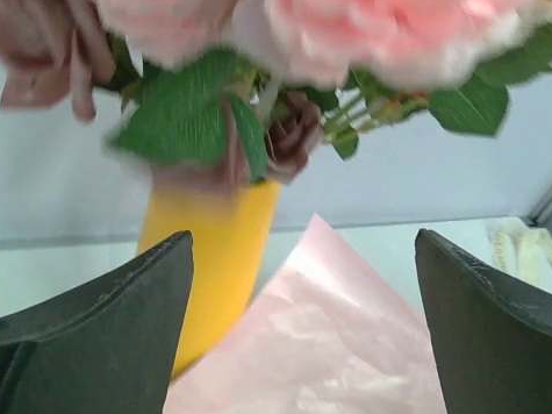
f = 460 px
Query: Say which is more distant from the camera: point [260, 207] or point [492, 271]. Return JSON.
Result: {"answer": "point [260, 207]"}
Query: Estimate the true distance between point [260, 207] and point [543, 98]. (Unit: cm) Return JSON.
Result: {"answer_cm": 58.2}
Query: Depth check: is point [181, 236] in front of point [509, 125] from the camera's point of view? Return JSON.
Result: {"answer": true}
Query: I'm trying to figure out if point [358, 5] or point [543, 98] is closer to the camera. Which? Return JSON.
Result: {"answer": "point [358, 5]"}
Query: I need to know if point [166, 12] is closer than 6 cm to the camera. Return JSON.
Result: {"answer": false}
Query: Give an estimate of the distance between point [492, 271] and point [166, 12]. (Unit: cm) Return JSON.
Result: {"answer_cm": 9.6}
